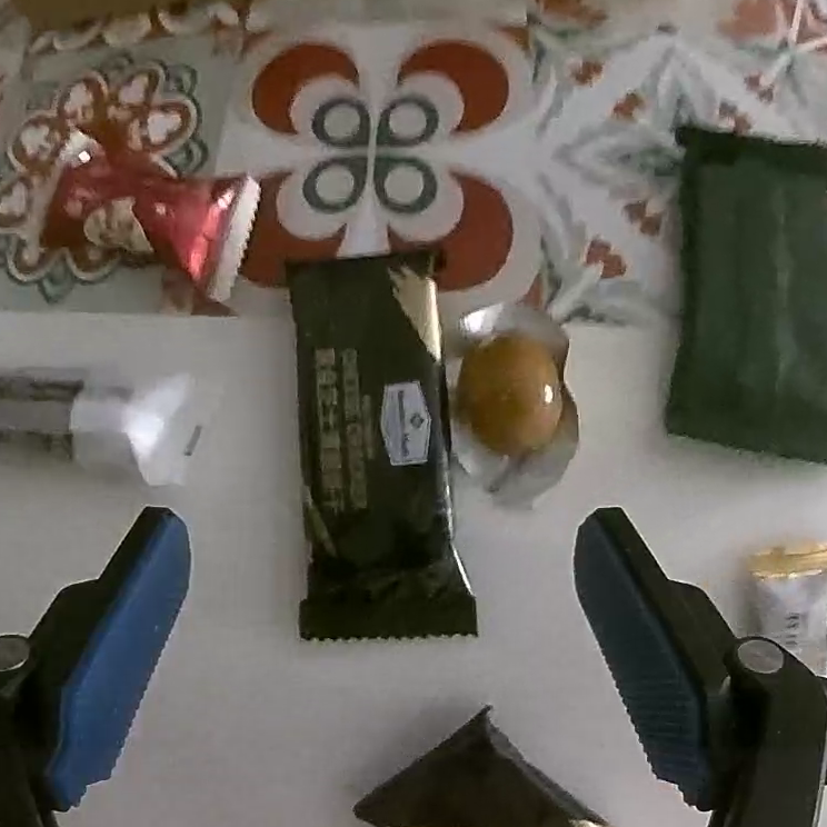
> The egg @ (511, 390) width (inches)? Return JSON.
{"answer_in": 1.0}
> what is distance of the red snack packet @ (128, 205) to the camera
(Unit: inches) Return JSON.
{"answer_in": 6.6}
